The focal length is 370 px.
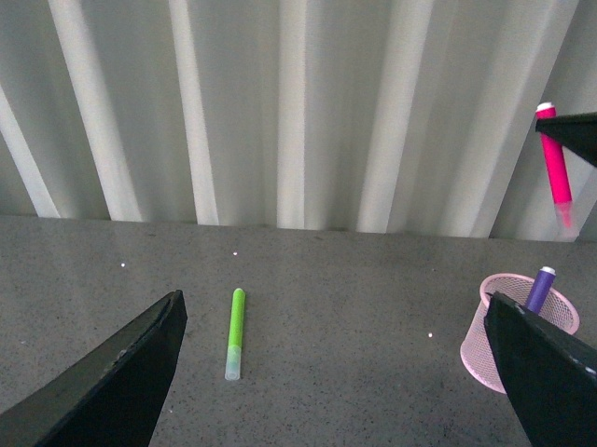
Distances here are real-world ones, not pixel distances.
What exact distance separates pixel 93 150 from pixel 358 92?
0.43 metres

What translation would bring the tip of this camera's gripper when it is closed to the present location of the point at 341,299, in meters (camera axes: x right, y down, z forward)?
(0.051, 0.076, 0.414)

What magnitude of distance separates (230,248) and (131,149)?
9.00 inches

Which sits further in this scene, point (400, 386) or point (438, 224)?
point (438, 224)

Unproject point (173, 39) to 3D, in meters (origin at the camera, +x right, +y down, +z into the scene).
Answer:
(-0.175, -0.264, 0.515)

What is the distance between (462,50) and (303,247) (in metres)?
0.38

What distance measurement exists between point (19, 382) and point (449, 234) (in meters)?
0.67

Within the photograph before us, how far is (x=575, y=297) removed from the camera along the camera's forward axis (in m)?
0.54

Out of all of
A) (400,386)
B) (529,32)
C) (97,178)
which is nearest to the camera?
(400,386)

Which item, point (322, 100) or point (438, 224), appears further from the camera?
point (438, 224)

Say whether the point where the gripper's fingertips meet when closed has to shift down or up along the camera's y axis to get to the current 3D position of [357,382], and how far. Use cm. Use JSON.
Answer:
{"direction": "down", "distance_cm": 14.5}

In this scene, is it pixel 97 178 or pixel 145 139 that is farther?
pixel 97 178

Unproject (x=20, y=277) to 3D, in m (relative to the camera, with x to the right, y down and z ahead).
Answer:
(-0.403, 0.070, 0.534)

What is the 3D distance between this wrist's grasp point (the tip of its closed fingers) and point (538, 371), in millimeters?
49

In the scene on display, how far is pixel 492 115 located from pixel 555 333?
568 millimetres

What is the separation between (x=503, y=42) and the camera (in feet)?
1.67

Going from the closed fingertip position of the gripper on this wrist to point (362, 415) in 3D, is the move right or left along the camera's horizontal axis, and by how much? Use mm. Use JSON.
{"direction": "right", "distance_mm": 55}

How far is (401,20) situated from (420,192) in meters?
0.28

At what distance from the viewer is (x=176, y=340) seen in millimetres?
94

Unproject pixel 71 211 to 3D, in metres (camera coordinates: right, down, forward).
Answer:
(-0.423, -0.032, 0.688)

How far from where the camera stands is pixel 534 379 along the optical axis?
0.08 m

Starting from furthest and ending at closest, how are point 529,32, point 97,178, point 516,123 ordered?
point 97,178 → point 516,123 → point 529,32

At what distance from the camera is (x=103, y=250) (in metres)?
0.60

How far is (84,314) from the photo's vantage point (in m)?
0.47

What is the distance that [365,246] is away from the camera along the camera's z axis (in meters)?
0.63

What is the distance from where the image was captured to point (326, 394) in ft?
1.28

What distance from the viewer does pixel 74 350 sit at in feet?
1.39
